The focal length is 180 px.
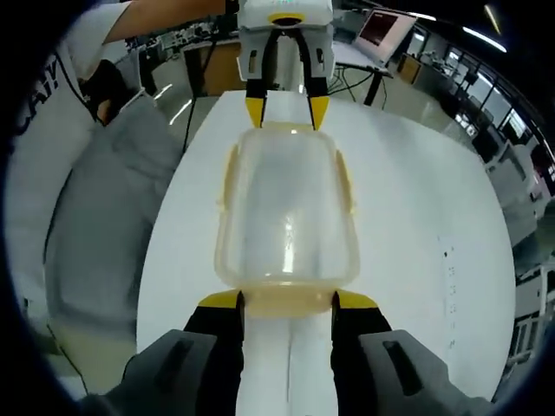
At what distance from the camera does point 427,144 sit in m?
0.448

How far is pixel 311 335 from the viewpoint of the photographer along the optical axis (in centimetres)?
21.5

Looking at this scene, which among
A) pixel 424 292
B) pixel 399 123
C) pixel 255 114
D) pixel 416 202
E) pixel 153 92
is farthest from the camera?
pixel 153 92

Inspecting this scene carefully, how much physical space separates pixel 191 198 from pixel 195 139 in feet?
0.563

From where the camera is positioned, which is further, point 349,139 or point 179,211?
point 349,139

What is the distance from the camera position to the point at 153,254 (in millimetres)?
251

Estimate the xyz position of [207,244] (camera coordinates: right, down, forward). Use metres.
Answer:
(-0.122, 0.054, 0.269)

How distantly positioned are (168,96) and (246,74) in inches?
112.40

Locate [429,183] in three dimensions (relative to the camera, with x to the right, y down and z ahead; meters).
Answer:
(0.374, -0.071, 0.363)

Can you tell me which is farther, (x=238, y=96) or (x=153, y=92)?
(x=153, y=92)

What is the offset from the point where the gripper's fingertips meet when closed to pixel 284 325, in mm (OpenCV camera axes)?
(-11, 105, 94)

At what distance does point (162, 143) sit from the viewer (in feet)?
1.025

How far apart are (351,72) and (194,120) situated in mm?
2571

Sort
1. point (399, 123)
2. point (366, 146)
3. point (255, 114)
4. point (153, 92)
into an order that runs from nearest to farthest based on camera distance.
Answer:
point (255, 114) < point (366, 146) < point (399, 123) < point (153, 92)

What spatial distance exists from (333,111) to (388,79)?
4.176 metres

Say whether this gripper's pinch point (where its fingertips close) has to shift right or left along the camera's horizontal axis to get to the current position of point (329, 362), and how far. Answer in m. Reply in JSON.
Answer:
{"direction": "right", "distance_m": 0.053}

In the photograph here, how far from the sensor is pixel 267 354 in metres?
0.199

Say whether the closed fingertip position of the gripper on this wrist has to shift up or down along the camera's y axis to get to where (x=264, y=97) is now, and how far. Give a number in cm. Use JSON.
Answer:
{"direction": "up", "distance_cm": 18.1}

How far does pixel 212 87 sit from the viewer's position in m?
1.654

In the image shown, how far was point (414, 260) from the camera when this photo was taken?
0.271 meters

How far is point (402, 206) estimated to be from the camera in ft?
1.060

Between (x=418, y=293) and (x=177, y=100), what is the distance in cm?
282.4

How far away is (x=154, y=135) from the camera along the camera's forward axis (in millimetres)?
292

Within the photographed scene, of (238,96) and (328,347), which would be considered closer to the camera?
(328,347)

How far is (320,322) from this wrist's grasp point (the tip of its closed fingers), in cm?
14.8

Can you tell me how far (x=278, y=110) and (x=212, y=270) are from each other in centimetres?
41.8

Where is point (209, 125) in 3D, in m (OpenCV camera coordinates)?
(-0.193, -0.218, 0.405)
